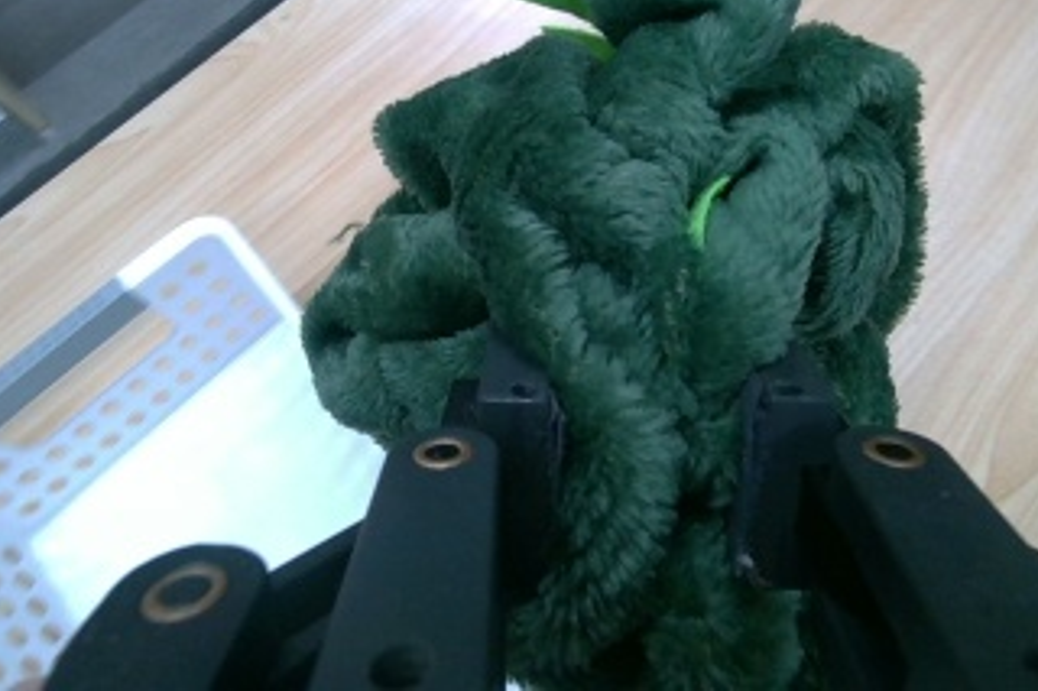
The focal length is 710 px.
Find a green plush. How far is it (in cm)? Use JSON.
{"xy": [653, 212], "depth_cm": 7.4}
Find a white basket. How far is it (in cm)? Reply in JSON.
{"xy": [199, 455], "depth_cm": 32.1}
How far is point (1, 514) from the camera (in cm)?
29.6
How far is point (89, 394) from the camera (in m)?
0.301
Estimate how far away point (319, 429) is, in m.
0.317
